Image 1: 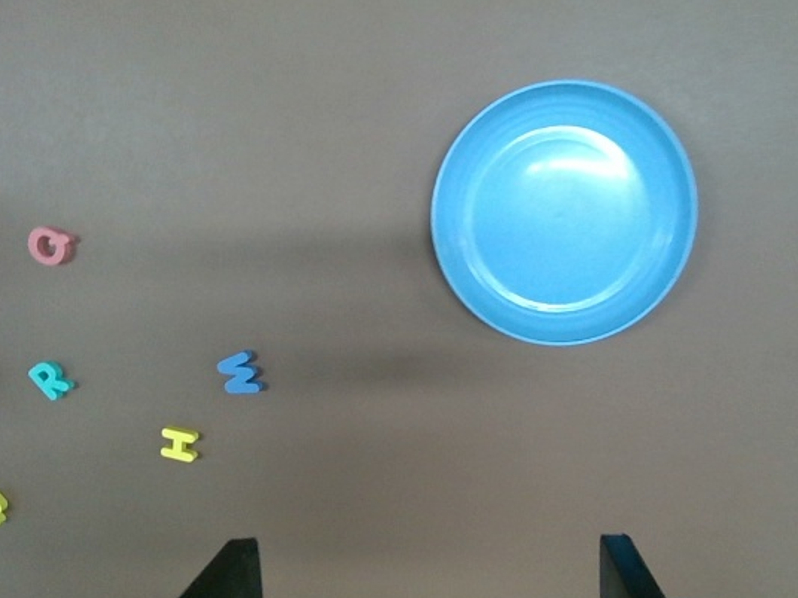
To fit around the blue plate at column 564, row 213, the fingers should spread 19.9 cm.
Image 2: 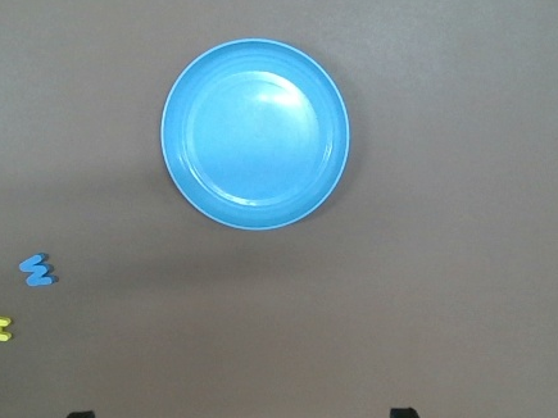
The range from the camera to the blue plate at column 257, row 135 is 53.6 cm.
